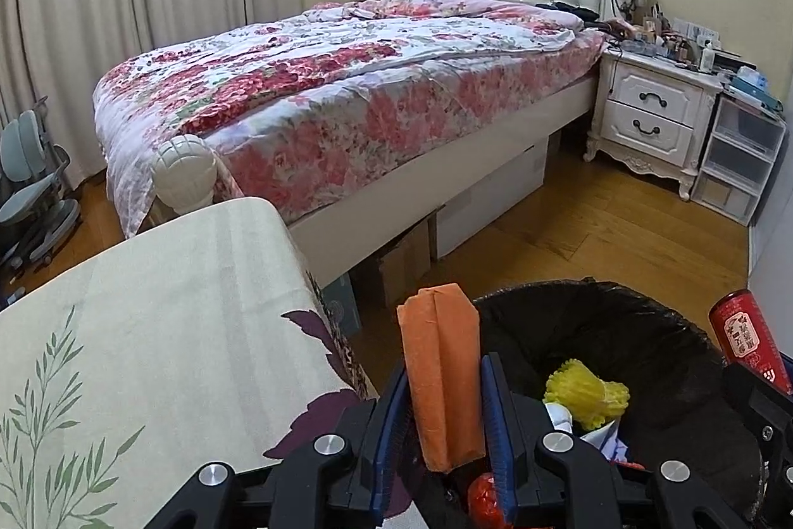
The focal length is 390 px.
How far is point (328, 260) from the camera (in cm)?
74.2
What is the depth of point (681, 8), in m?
1.289
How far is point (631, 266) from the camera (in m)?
1.166
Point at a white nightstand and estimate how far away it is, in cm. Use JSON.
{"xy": [654, 110], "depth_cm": 134.5}
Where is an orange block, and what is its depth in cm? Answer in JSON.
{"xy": [440, 324], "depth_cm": 10.7}
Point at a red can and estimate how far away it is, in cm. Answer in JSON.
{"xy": [742, 333], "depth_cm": 11.8}
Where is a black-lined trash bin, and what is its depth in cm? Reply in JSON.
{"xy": [626, 336], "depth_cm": 30.5}
